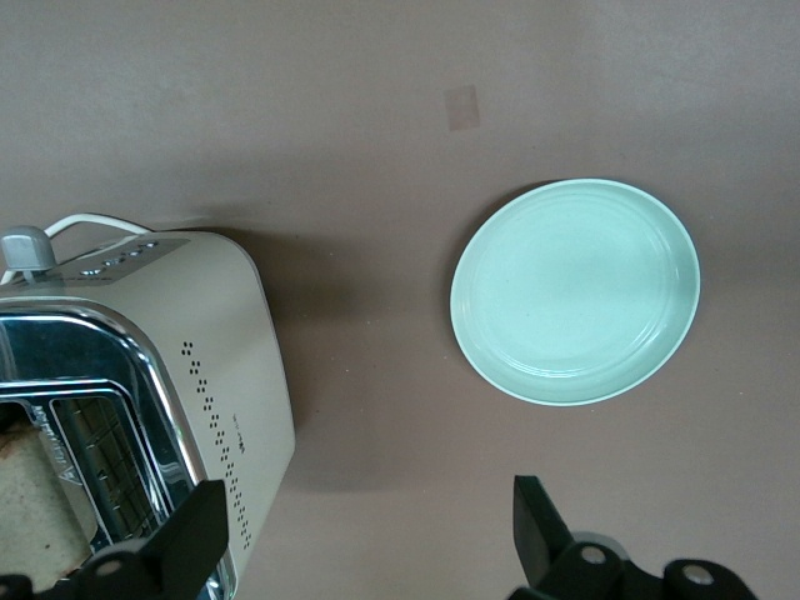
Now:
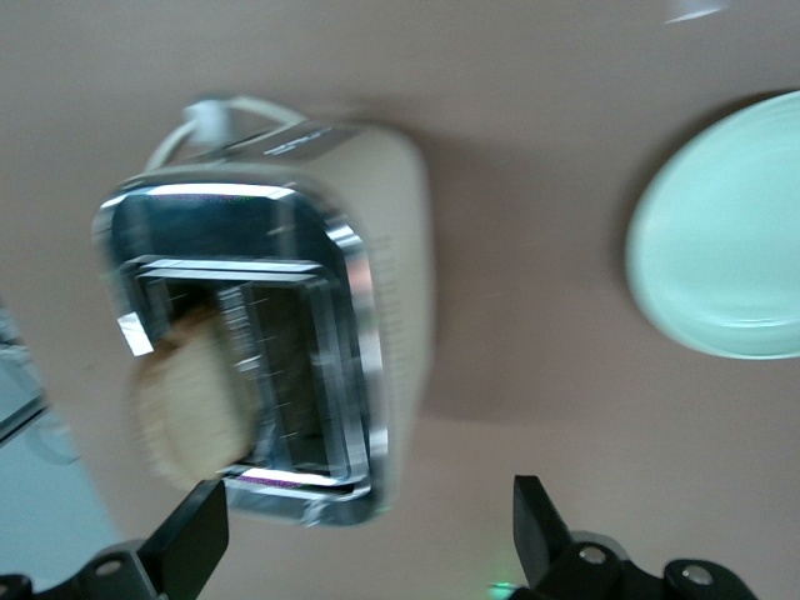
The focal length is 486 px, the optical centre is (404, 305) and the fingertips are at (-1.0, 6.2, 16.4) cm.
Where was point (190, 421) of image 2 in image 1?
[8, 539]
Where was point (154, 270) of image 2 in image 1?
out of view
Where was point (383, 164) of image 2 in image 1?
[203, 270]
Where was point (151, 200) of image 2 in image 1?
out of view
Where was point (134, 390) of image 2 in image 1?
out of view
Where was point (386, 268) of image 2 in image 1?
[188, 372]
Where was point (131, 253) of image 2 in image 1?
out of view
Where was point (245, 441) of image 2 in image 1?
[81, 550]
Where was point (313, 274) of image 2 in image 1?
[109, 387]
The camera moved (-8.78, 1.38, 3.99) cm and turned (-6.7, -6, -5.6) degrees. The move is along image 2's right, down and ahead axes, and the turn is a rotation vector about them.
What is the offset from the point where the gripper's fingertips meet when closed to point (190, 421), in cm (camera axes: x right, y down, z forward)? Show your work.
Same point in image 1: (8, 539)
Lens distortion: small
Without the rotation = (8, 539) rotated by (6.7, 6, 5.6) degrees = (84, 426)
Disparity in x = 84 - 190 = -106 px
Pixels from centre = 84 - 404 = -320 px
Depth = (focal length * move right - pixels from centre * move ahead) / disparity = (486 * (-8.78) - (-320) * 3.99) / (-106) = (-4267.08 - (-1276.8)) / (-106) = -2990.28 / (-106) = 28.2 cm
Right of the camera = (x - centre x) * depth / focal length = (190 - 404) * 28.2 / 486 = -12.4 cm
Down from the camera = (y - centre y) * depth / focal length = (421 - 305) * 28.2 / 486 = 6.7 cm
Offset = (right, down, depth) - fingertips = (-12.4, 6.7, 28.2) - (-1.0, 6.2, 16.4) = (-11.4, 0.5, 11.8) cm
If I closed now, would that point be between the fingertips? no
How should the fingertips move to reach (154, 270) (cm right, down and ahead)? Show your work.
Same point in image 1: out of view, so can't triangulate
Depth by eye ~ 25.4 cm
Right of the camera = (x - centre x) * depth / focal length = (154 - 404) * 25.4 / 486 = -13.1 cm
Down from the camera = (y - centre y) * depth / focal length = (270 - 305) * 25.4 / 486 = -1.8 cm
Offset = (right, down, depth) - fingertips = (-13.1, -1.8, 25.4) - (-1.0, 6.2, 16.4) = (-12.1, -8.0, 9.0) cm
If I closed now, would that point be between the fingertips? no
